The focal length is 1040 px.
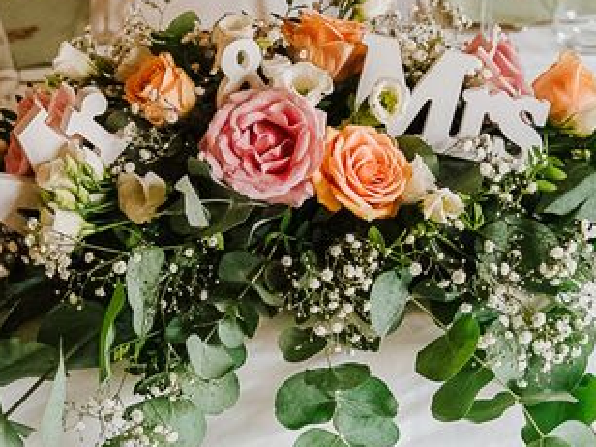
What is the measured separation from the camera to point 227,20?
38.1 inches

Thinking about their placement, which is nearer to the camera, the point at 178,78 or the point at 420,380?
the point at 178,78

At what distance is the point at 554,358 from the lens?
0.93m

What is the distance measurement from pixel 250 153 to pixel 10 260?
0.28 meters

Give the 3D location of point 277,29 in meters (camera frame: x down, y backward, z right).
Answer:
(-0.18, -0.99, -0.02)

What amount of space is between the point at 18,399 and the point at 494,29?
0.59 m

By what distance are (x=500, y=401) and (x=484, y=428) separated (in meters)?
0.19

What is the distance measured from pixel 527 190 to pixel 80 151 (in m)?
0.39

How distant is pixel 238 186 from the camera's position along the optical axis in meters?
0.84

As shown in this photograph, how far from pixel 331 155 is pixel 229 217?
0.10m

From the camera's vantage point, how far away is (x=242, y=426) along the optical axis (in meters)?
1.08

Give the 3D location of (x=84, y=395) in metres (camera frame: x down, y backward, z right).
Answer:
(0.17, -1.02, -0.21)

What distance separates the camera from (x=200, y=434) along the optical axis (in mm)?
945

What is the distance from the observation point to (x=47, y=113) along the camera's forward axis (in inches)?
35.8

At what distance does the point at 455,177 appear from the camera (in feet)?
3.06

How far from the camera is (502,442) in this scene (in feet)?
3.77

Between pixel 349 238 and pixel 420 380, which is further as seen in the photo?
pixel 420 380

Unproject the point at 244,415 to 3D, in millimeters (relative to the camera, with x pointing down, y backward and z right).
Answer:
(198, -1076, -55)

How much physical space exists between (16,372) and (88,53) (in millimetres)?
350

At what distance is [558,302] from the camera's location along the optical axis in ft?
3.08
